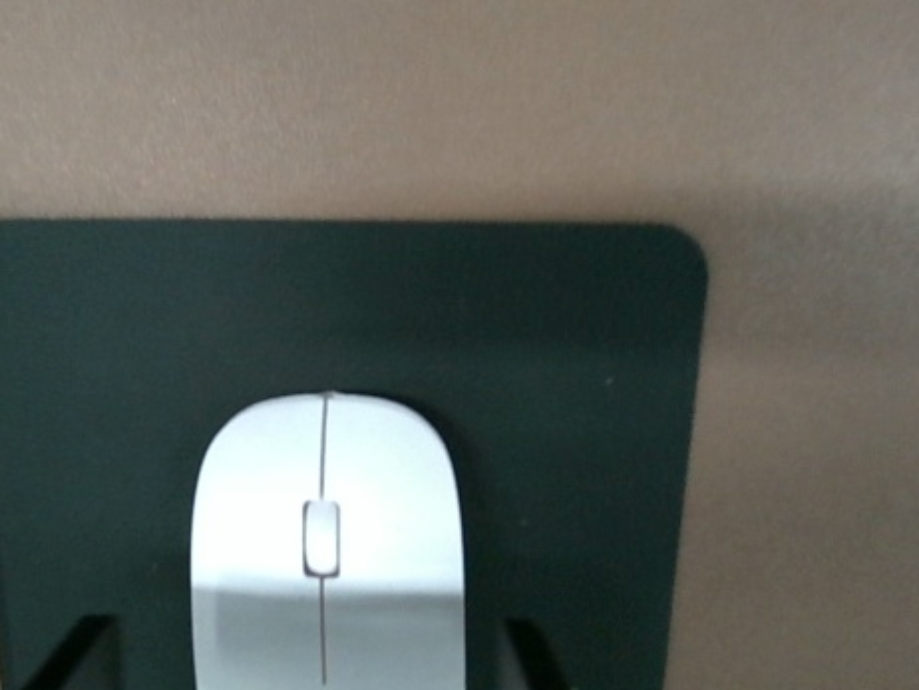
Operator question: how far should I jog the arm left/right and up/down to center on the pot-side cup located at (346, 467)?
I can't spot any pot-side cup.
